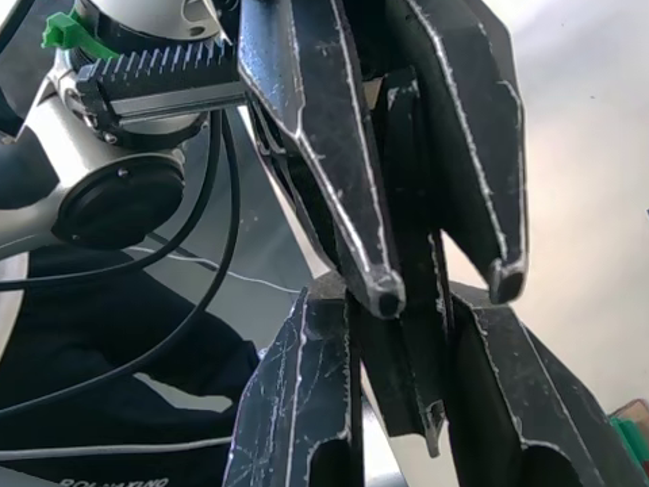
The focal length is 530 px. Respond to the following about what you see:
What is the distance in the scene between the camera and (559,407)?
6.2 centimetres

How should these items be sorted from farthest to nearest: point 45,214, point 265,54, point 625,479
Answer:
1. point 45,214
2. point 265,54
3. point 625,479

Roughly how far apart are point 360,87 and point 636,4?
24.9cm

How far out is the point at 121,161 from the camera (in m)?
0.253

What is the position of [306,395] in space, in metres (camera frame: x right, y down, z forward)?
(-0.002, 0.018, 0.065)

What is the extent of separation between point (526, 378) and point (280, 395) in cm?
3.1

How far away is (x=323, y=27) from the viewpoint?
76 millimetres

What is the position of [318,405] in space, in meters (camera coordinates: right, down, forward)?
(-0.001, 0.019, 0.063)

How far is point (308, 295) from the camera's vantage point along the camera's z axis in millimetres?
83

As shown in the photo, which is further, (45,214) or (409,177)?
(45,214)

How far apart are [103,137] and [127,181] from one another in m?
0.023

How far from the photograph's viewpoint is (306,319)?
0.250 ft

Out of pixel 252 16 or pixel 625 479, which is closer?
pixel 625 479

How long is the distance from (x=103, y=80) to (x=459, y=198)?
14.8cm

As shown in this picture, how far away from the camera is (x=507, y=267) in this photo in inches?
2.48

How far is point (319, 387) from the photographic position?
0.065m

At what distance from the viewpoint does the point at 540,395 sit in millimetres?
63

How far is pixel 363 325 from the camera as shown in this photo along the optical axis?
0.082 metres

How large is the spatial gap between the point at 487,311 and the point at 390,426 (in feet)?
0.097

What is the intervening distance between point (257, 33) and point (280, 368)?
0.162 ft

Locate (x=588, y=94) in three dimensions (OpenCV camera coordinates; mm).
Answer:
(128, -72, 244)

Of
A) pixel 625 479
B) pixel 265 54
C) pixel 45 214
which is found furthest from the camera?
pixel 45 214

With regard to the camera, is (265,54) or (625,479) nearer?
(625,479)
